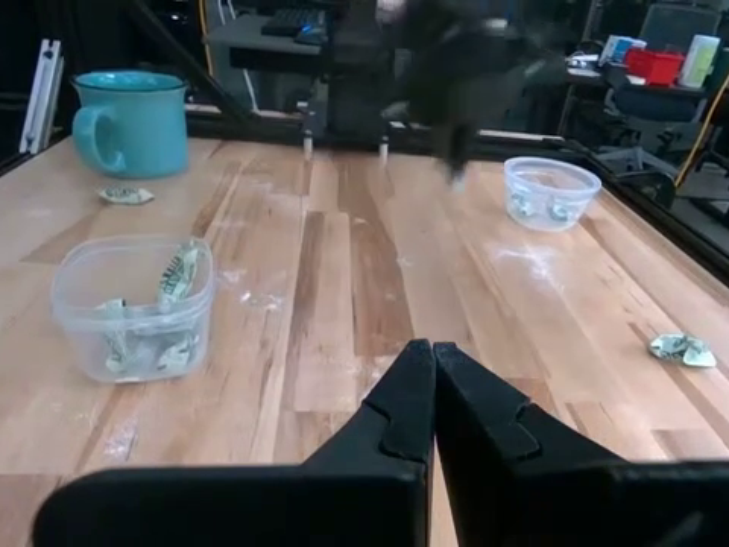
true width of the teal handled cup - 10.9 cm.
measured depth of the teal handled cup - 50.3 cm.
